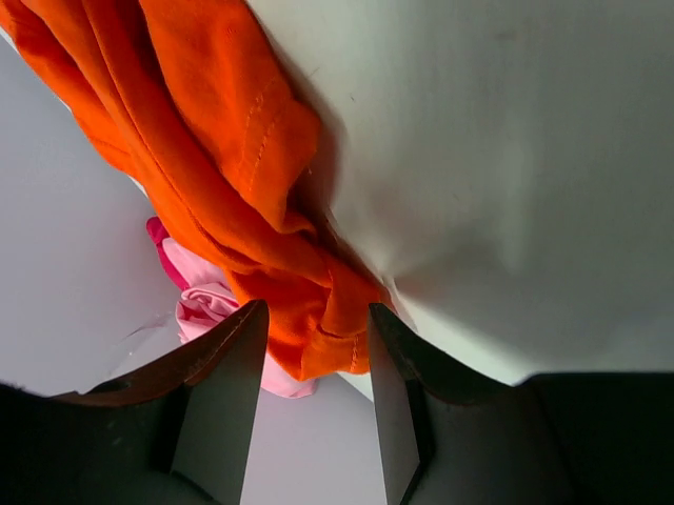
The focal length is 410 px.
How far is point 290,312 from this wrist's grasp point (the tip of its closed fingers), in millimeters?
14

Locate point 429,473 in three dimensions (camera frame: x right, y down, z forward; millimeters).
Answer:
(16, 36, 68)

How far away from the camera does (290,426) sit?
556mm

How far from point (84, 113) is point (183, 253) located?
1.011 ft

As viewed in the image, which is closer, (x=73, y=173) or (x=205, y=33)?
(x=205, y=33)

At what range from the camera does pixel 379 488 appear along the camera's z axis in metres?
0.482

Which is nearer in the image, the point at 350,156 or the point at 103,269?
the point at 350,156

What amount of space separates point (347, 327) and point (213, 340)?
64 millimetres

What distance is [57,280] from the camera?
56.4 centimetres

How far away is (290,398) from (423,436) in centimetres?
54.6

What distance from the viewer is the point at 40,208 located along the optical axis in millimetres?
512

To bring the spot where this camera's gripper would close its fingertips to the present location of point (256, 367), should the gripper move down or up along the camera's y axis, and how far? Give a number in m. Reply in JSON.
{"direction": "down", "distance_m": 0.019}

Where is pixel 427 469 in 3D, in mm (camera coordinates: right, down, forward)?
(16, 35, 67)

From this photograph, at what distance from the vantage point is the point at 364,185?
11.0 centimetres

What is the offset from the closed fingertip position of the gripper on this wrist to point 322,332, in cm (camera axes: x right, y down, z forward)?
(0.2, 1.2, 1.0)

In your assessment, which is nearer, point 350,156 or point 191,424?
point 191,424

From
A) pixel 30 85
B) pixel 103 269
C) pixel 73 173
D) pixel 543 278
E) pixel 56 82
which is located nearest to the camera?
pixel 543 278

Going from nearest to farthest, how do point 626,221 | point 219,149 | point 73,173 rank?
point 626,221
point 219,149
point 73,173

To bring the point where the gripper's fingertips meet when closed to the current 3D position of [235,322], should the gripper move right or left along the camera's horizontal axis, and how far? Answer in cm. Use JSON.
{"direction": "left", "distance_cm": 2.2}

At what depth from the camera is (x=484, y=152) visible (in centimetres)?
7.1

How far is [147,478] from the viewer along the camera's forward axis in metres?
0.060

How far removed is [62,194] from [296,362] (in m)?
0.499

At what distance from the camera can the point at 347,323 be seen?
0.154 m

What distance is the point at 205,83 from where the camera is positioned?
97 millimetres

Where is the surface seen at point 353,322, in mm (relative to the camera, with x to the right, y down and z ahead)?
(8, 24, 155)

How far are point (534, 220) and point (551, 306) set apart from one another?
0.087 feet
